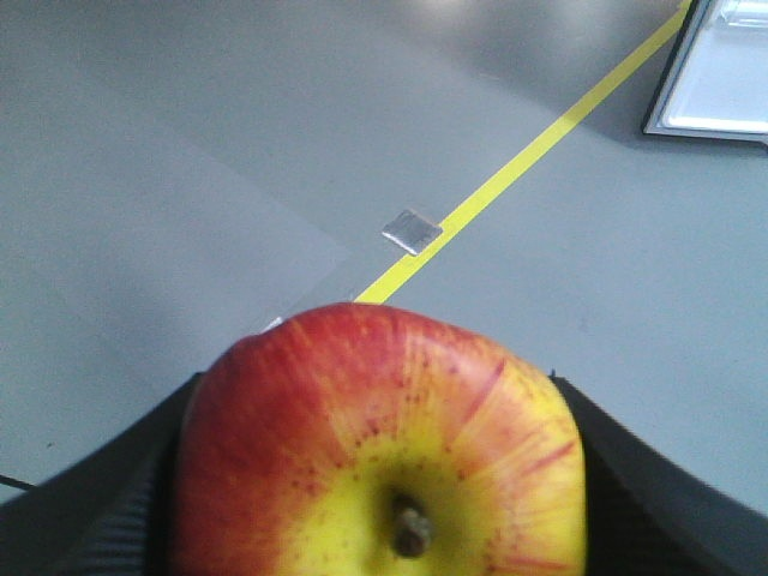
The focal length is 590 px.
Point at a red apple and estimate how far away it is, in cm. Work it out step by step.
Position in the image: (364, 438)
Opposite edges: (181, 439), (578, 439)
Apparent span = 578 - 181 = 397 px
Real span ≈ 6.3 cm
Distance from the camera = focal length * real span / apparent span = 590 * 6.3 / 397 = 9.4 cm
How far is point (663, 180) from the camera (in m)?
1.607
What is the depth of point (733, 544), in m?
0.070
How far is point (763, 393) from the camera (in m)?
1.215
